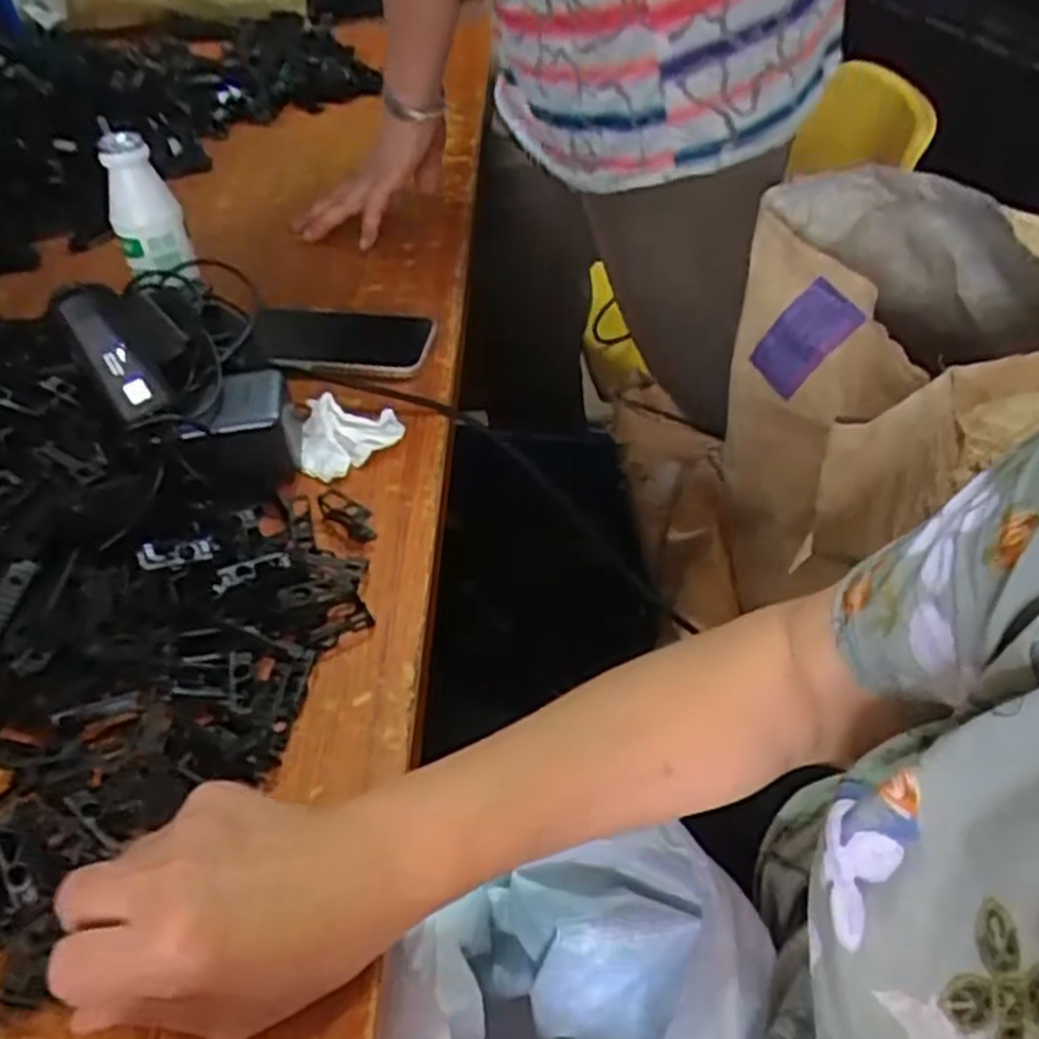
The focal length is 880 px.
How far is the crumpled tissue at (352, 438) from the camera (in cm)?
56.7
